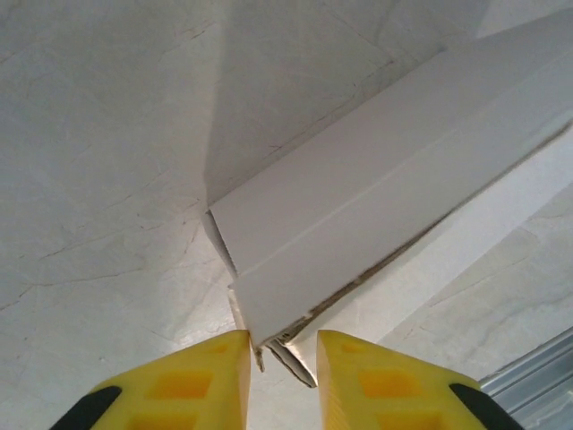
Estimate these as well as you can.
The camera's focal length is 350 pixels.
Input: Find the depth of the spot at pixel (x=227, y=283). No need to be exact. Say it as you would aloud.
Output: Nine inches
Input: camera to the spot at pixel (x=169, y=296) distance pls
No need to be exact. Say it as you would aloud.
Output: Nine inches
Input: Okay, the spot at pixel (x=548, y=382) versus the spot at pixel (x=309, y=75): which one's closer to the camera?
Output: The spot at pixel (x=309, y=75)
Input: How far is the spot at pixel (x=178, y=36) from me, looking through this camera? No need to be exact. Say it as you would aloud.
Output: Eight inches
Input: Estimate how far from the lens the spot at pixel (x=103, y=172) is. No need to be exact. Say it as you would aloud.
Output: Eight inches
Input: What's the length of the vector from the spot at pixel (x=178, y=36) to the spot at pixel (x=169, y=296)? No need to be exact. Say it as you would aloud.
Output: Six inches
